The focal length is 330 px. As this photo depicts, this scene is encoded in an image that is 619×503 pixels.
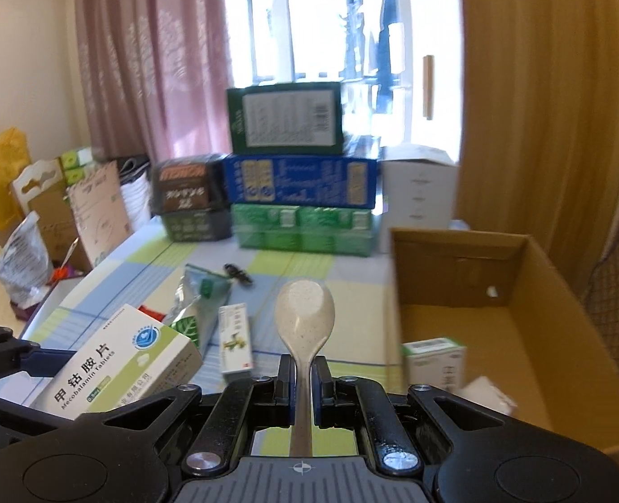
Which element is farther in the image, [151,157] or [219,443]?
[151,157]

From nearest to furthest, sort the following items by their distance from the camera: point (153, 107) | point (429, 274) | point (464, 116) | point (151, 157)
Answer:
point (429, 274) < point (464, 116) < point (153, 107) < point (151, 157)

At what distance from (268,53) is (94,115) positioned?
3.534 feet

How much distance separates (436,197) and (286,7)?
144.2 centimetres

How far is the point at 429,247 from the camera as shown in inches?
17.31

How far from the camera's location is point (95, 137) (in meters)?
1.664

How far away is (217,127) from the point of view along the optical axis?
1550 mm

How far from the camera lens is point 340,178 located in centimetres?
55.9

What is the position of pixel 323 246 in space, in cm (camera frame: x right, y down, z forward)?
(2.6, -1.0, 62.2)

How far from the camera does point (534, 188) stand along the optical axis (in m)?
0.665

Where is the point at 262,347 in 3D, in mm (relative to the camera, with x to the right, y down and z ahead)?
(-64, 129, 439)

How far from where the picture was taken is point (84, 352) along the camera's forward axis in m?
0.178

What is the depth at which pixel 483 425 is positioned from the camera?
66 millimetres

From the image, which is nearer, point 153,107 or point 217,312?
point 217,312

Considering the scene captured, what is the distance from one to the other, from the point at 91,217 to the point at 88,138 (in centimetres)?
91.8

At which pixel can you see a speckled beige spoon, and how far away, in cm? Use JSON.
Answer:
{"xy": [305, 319], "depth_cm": 15.6}

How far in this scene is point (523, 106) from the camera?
1.906 feet

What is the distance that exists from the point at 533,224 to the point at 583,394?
59.1 centimetres

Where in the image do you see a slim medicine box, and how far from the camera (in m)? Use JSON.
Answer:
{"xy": [235, 343], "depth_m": 0.411}
